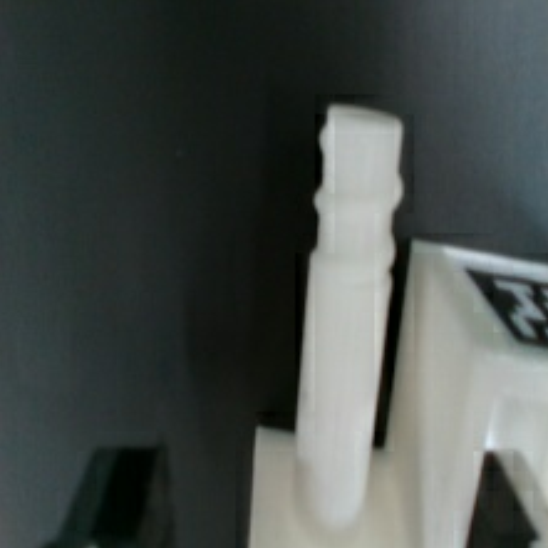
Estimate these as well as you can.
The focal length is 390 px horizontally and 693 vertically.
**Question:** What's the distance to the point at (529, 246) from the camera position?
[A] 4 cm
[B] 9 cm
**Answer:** [B] 9 cm

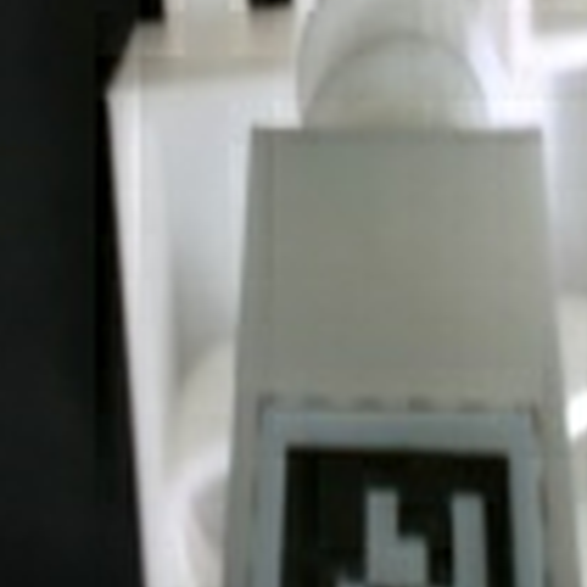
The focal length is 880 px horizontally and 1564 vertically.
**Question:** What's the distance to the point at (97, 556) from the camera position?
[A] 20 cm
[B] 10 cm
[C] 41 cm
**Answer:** [A] 20 cm

